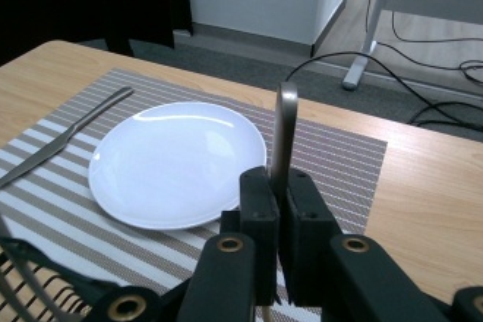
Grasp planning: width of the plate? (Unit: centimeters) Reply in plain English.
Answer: The breadth of the plate is about 19 centimetres.
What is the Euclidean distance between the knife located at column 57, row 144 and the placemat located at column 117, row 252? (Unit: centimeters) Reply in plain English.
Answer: The distance separating the knife located at column 57, row 144 and the placemat located at column 117, row 252 is roughly 19 centimetres.
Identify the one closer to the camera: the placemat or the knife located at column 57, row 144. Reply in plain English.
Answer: Of the two, the placemat and the knife located at column 57, row 144, the one nearest the camera is the placemat.
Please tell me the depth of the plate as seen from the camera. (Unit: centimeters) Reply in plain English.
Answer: The distance between the lens and the plate is 38 centimetres.
